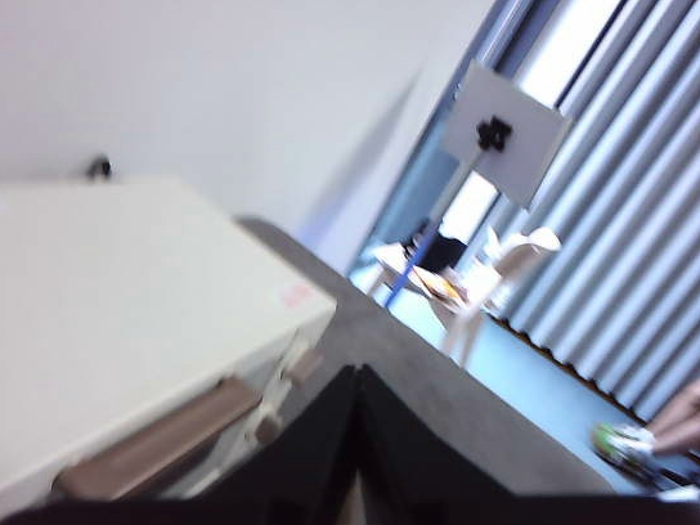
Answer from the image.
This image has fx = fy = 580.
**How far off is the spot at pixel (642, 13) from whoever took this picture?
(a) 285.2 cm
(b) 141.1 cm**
(a)

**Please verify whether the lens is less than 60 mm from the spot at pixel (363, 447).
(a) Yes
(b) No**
(b)

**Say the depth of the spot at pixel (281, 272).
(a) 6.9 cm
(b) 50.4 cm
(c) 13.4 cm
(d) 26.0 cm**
(b)

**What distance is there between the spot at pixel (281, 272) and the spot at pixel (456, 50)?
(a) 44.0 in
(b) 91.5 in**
(a)

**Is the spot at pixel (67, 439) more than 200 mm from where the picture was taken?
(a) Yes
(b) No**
(a)

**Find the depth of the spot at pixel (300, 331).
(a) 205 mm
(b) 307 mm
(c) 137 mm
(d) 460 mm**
(d)

